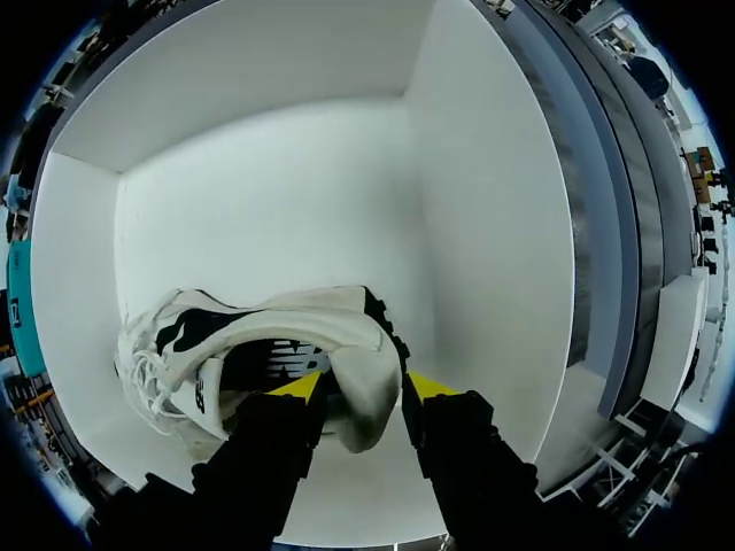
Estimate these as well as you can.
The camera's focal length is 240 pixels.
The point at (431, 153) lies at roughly 162 millimetres from the camera.
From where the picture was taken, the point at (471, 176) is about 113 millimetres away.
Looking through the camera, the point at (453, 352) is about 166 millimetres away.
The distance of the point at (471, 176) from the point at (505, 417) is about 128 millimetres.
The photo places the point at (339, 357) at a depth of 100 millimetres.
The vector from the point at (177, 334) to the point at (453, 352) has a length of 203 millimetres.
